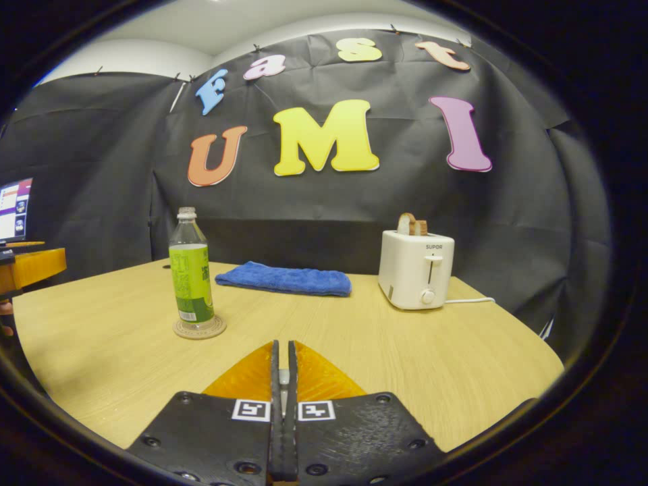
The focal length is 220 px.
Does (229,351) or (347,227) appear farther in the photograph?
(347,227)

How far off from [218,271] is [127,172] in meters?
0.78

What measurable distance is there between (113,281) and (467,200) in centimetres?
107.7

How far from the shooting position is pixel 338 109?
1.987ft

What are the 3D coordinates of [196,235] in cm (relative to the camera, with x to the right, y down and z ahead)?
(-17.9, -1.4, 26.5)

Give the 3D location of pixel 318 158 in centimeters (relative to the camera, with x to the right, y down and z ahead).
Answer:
(-1.0, -30.9, 64.6)

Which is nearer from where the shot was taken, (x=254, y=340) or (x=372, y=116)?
(x=254, y=340)

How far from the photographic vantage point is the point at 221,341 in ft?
0.82

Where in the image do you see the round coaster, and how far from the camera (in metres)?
[199, 329], 0.262 metres

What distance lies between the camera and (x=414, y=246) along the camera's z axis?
1.259ft

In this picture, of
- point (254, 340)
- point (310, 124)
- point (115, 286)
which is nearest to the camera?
point (254, 340)

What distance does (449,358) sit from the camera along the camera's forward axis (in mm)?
218

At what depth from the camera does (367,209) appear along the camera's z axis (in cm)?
62.2

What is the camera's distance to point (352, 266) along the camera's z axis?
2.169ft

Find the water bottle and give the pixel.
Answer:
[191, 269]

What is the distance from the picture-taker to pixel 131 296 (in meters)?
0.33

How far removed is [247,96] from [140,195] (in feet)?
2.44

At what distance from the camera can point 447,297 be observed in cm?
45.4

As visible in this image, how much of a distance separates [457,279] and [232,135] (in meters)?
1.02
